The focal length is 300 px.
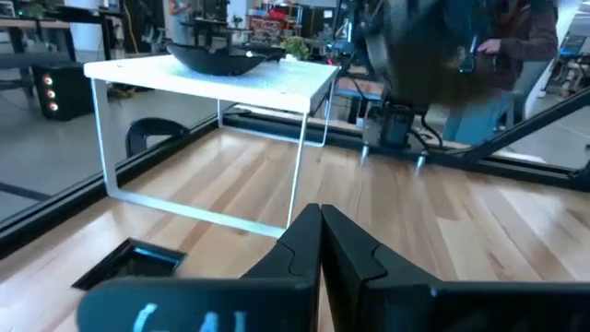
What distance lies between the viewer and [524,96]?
7.658 feet

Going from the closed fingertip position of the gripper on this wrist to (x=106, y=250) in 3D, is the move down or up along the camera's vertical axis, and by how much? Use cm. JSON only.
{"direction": "down", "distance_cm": 5.9}

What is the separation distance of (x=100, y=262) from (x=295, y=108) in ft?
0.69

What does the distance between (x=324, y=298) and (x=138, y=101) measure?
12.663ft

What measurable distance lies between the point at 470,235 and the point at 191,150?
0.44 meters

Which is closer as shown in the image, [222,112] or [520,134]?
[520,134]

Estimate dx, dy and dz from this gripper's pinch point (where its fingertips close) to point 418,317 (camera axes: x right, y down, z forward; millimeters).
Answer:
(7, 2, -69)

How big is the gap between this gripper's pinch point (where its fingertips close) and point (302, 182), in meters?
0.35

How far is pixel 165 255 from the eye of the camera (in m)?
0.27

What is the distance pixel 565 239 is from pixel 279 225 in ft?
1.24

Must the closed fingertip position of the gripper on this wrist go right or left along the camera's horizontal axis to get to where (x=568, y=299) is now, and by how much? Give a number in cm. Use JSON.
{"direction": "right", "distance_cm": 2.2}

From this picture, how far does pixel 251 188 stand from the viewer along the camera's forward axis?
42.2cm

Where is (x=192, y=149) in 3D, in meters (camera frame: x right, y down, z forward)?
(-0.181, -0.032, 0.516)

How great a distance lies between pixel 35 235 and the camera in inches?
11.17

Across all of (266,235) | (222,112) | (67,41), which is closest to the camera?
(266,235)

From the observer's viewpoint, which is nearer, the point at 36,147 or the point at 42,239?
the point at 42,239

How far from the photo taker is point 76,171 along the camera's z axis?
209.1cm

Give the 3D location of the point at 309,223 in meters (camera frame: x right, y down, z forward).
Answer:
(0.004, 0.016, 0.086)

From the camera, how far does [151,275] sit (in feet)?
0.84

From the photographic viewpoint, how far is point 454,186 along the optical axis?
499mm

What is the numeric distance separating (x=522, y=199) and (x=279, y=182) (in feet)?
1.30

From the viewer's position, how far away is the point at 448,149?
60.2 cm

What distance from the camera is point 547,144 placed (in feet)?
10.21

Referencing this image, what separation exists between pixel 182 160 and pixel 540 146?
375.8 centimetres

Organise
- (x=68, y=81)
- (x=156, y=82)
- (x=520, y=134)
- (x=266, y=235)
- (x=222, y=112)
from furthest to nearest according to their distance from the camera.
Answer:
(x=68, y=81) → (x=222, y=112) → (x=520, y=134) → (x=266, y=235) → (x=156, y=82)

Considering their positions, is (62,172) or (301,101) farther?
(62,172)

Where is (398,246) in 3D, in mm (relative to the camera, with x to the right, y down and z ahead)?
(116, 89, 339)
